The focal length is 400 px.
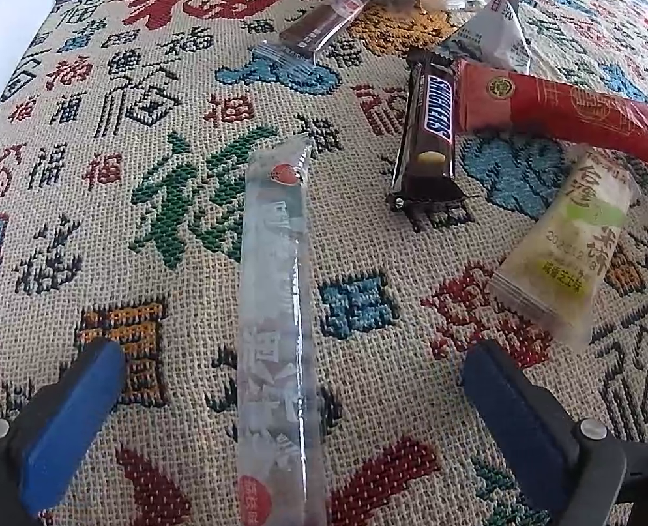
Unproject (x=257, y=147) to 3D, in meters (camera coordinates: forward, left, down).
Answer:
(0.157, 0.027, -0.047)

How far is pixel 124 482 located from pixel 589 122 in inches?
9.07

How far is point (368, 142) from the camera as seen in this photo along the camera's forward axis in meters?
0.163

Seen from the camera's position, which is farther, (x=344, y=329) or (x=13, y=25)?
(x=13, y=25)

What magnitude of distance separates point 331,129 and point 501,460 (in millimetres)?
142

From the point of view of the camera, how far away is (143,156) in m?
0.151

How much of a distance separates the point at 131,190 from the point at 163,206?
0.055ft

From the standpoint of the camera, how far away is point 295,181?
0.135 metres

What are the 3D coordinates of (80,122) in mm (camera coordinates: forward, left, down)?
(162, 119, -68)

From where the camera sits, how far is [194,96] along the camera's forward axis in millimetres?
173

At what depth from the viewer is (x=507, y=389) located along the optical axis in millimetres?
87

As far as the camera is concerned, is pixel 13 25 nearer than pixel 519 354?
No

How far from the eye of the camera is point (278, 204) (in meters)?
0.129

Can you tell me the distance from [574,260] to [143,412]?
144 mm

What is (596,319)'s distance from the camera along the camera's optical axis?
0.125 metres

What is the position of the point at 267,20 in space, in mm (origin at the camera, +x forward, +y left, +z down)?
(216, 33, -151)

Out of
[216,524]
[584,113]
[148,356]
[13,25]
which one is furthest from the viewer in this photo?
[13,25]

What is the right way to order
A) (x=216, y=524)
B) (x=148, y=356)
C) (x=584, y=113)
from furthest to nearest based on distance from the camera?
1. (x=584, y=113)
2. (x=148, y=356)
3. (x=216, y=524)

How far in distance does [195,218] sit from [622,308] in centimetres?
16.9

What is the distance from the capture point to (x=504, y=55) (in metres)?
0.180

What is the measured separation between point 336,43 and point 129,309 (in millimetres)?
180

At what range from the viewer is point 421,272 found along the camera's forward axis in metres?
0.131

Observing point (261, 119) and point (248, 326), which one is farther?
point (261, 119)
